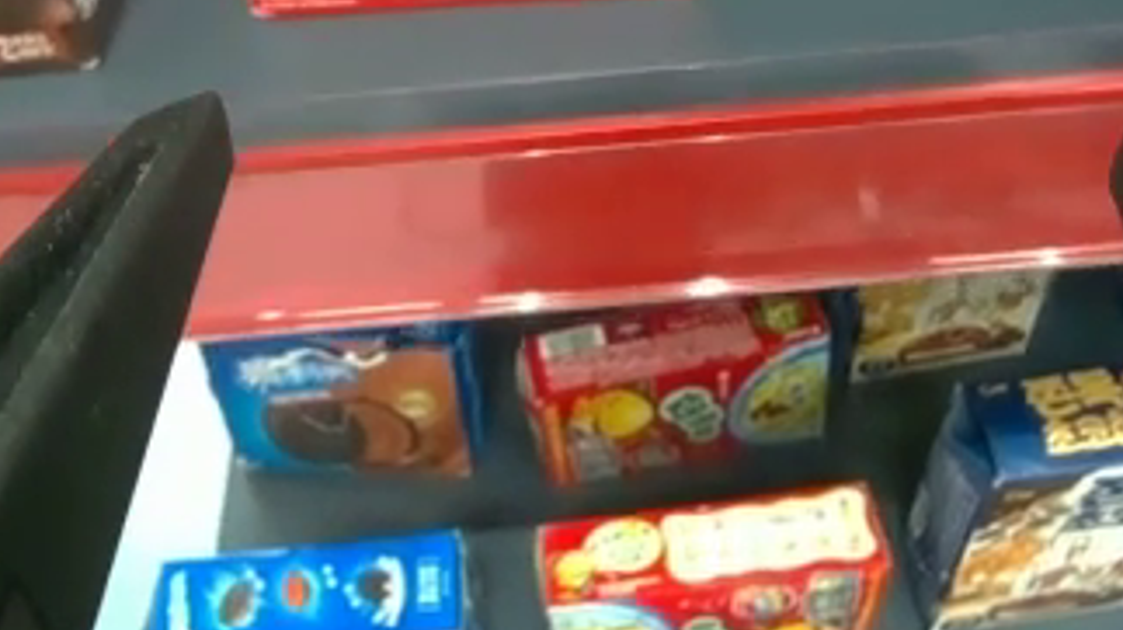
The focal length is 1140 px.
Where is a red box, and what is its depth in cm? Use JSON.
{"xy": [745, 576], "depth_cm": 41.7}
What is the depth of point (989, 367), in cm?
51.9
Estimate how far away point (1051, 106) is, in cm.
19.9
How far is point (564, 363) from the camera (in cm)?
47.6
